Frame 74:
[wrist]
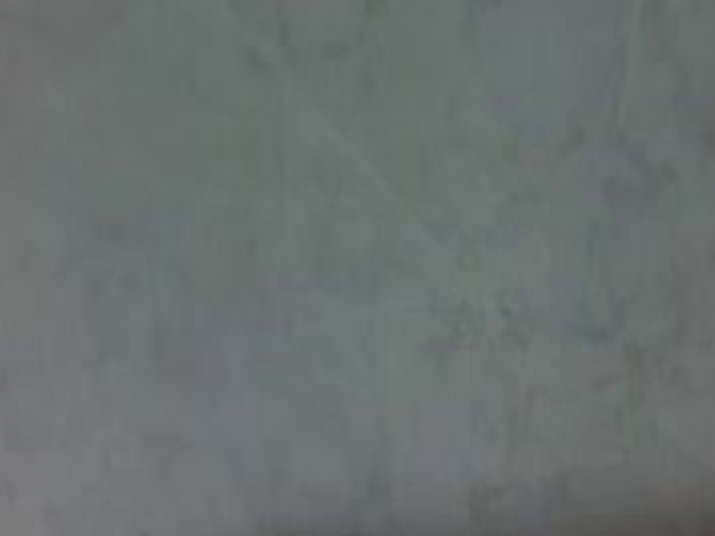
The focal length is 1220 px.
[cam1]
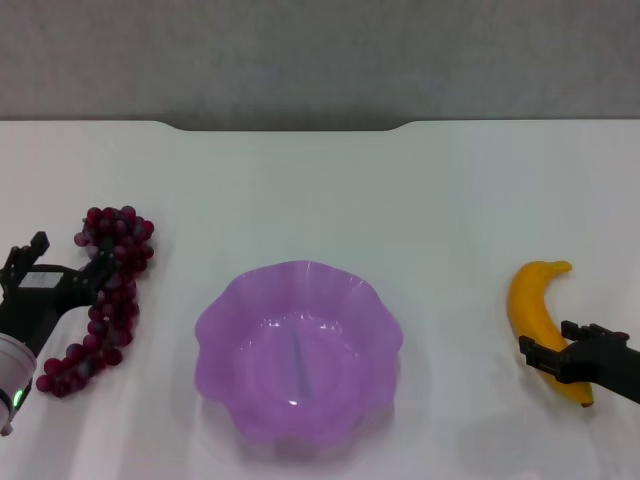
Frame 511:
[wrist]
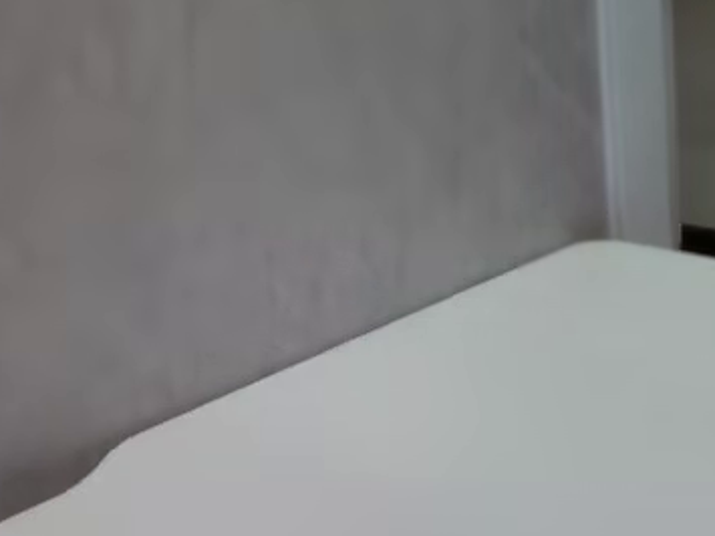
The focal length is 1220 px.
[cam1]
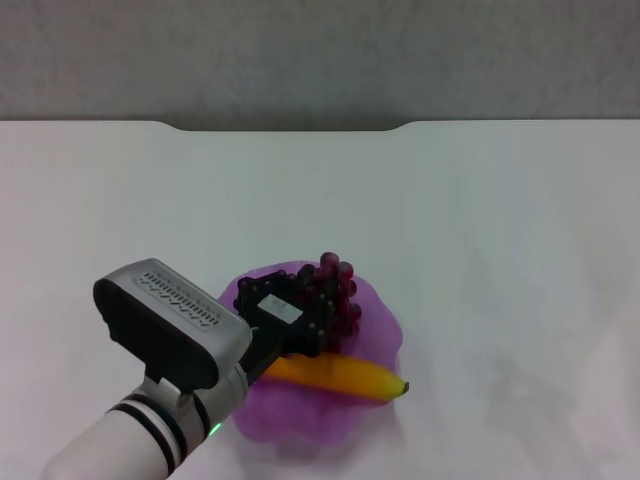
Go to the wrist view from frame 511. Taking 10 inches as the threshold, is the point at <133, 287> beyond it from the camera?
Yep

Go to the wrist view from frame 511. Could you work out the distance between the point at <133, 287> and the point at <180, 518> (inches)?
5.1

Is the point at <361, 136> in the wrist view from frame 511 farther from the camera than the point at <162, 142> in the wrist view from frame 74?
Yep

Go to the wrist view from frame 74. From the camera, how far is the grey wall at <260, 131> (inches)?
21.0

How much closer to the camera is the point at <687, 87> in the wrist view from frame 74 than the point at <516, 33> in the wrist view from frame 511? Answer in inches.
8.4

